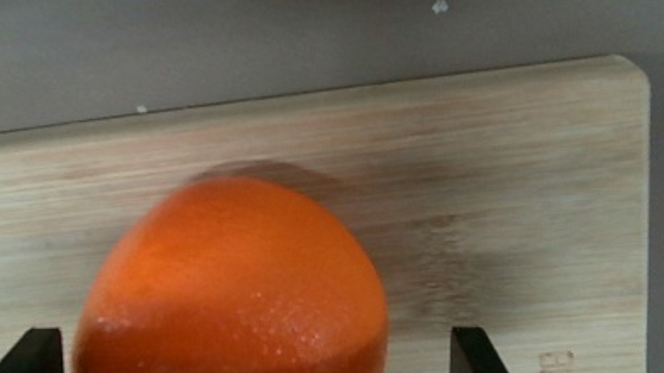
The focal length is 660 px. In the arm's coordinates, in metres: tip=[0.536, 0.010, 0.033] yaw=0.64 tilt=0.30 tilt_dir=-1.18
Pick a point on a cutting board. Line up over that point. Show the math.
Cutting board: pixel (492, 189)
Where the gripper would land: (258, 342)
Gap right in the image ≈ 0.061 m
Gap up in the image ≈ 0.028 m
Image right, in the arm's axes = (cos(yaw), sin(yaw)) = (cos(0.64), sin(0.64)) = (0.802, 0.597)
Image up, in the arm's axes = (-sin(yaw), cos(yaw)) = (-0.597, 0.802)
Move = gap right · image right + gap up · image up = 0.061 · (0.802, 0.597) + 0.028 · (-0.597, 0.802) = (0.032, 0.059) m
Goal = tip + move = (0.536, 0.010) + (0.032, 0.059) = (0.568, 0.069) m
Distance to move = √(0.032² + 0.059²) = 0.067 m
Lined up already (within 0.02 m)? 0.067 ≥ 0.02, so no
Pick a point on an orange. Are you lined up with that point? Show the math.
Orange: pixel (232, 333)
Where the gripper would land: (258, 342)
Gap right in the image ≈ -0.001 m
Gap up in the image ≈ 0.024 m
Image right, in the arm's axes = (cos(yaw), sin(yaw)) = (cos(0.64), sin(0.64)) = (0.802, 0.597)
Image up, in the arm's axes = (-sin(yaw), cos(yaw)) = (-0.597, 0.802)
Move = gap right · image right + gap up · image up = -0.001 · (0.802, 0.597) + 0.024 · (-0.597, 0.802) = (-0.015, 0.019) m
Goal = tip + move = (0.536, 0.010) + (-0.015, 0.019) = (0.521, 0.029) m
Distance to move = √((-0.015)² + 0.019²) = 0.024 m
Lined up (within 0.02 m)? 0.024 ≥ 0.02, so no
